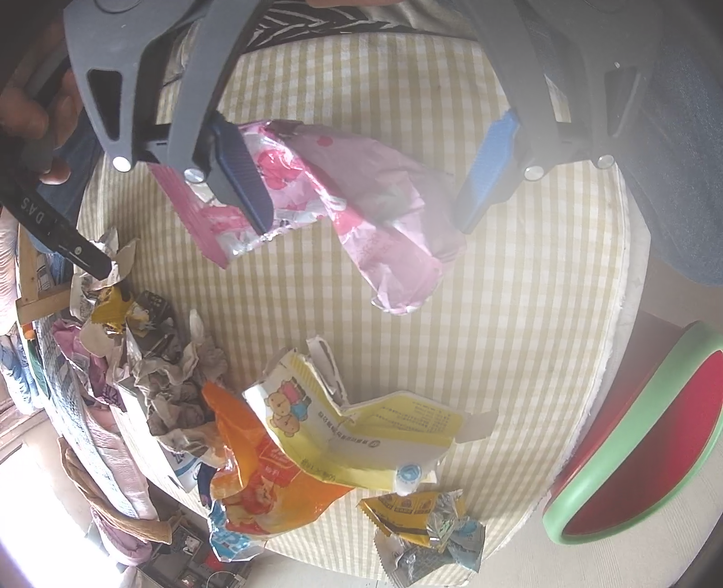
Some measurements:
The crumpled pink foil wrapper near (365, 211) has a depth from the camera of 8.8 cm.
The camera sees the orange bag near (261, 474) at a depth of 13.5 cm.
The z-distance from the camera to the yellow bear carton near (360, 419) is 14.1 cm.
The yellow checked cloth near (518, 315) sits 12.7 cm from the camera.
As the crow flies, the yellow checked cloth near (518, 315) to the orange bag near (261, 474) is 17.0 cm.
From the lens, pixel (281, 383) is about 12.4 cm away.
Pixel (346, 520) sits 20.0 cm from the camera.
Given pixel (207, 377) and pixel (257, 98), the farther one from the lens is pixel (207, 377).
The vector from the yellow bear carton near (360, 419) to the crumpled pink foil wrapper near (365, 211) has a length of 10.7 cm.
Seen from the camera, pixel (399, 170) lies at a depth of 9.3 cm.
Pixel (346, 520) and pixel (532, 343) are 22.0 cm apart.
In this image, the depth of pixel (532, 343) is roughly 12.8 cm.
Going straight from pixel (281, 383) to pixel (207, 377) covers 7.4 cm.
